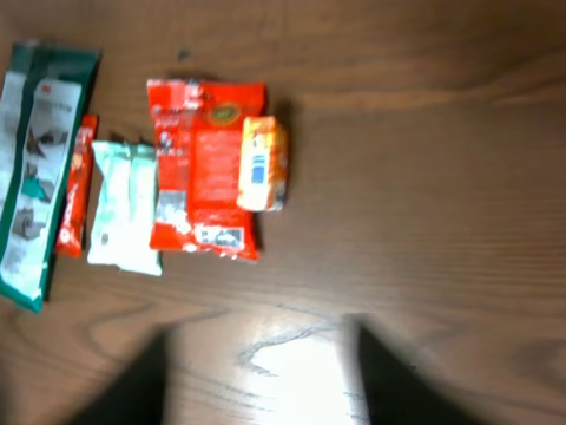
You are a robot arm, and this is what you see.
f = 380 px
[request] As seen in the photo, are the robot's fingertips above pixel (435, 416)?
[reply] yes
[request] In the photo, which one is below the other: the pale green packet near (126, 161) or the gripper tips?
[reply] the gripper tips
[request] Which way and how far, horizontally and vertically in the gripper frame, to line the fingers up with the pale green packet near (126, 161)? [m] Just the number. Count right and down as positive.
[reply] [-0.125, 0.040]
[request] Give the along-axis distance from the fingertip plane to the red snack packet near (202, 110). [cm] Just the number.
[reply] 28.4
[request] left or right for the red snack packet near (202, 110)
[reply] left
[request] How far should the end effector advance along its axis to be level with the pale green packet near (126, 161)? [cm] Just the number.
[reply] 28.9
